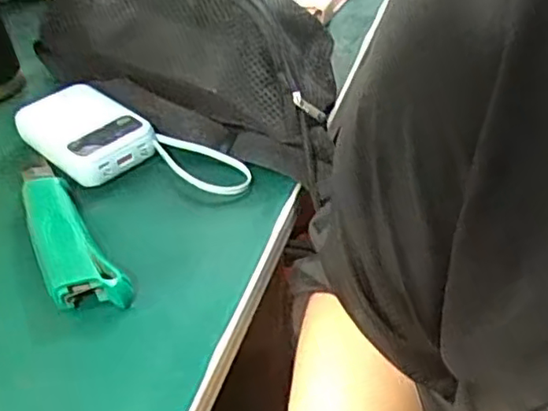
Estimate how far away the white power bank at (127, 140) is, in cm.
44.1
